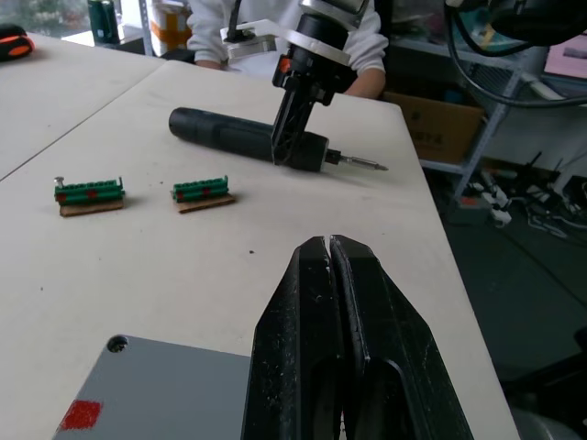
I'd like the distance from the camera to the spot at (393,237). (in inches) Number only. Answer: 12.4
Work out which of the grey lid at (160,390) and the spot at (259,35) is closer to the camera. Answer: grey lid at (160,390)
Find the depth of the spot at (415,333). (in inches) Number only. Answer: 2.5
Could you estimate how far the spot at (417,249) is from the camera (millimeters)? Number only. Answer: 307
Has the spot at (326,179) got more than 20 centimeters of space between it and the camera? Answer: yes
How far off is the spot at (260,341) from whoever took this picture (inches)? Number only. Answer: 2.5
